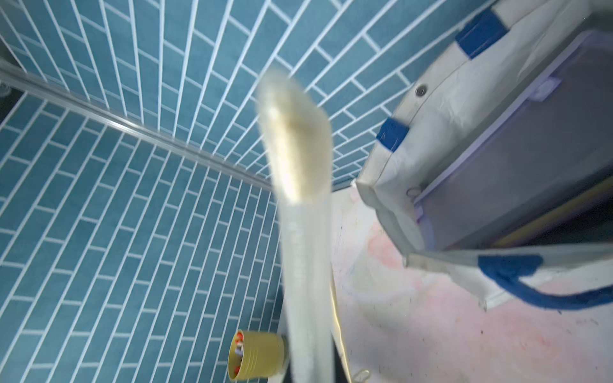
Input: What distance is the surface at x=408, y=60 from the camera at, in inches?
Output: 12.9 inches from the camera.
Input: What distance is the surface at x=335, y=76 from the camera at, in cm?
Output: About 37.6 centimetres.
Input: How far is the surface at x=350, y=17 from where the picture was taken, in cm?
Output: Its depth is about 28.9 centimetres.
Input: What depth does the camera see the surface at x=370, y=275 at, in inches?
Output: Depth: 20.5 inches.
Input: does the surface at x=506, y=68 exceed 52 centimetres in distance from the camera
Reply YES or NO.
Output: NO
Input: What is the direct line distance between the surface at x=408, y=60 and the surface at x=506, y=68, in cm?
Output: Somewhere around 12.0 centimetres.
